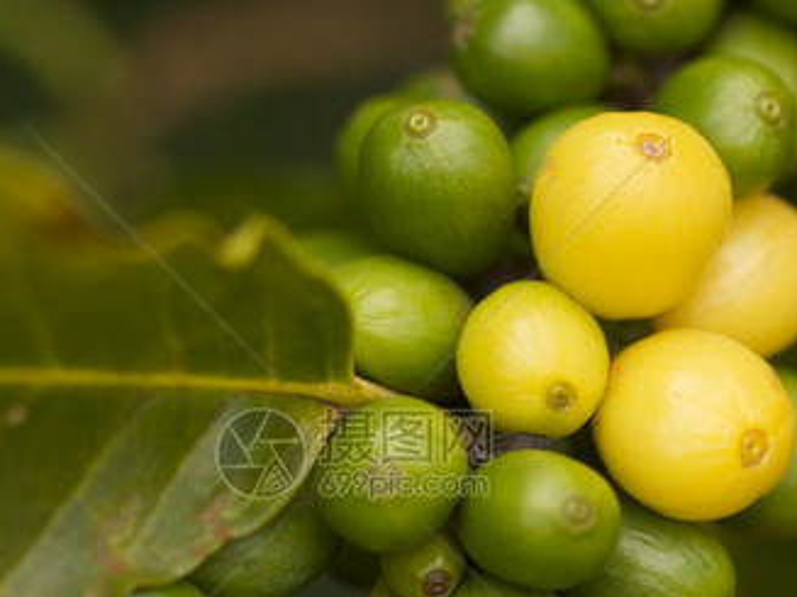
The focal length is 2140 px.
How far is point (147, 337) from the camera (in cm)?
13.2
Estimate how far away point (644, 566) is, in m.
0.14
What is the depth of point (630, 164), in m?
0.14
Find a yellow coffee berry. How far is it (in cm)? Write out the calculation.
Pixel: (695, 425)
Opposite edges: (608, 386), (788, 466)
Apparent size = sqrt((788 - 608)^2 + (466 - 386)^2) = 197 px
Physical size ≈ 1.3 cm
Depth = focal length * physical size / apparent size = 2140 * 1.3 / 197 = 14.1 cm
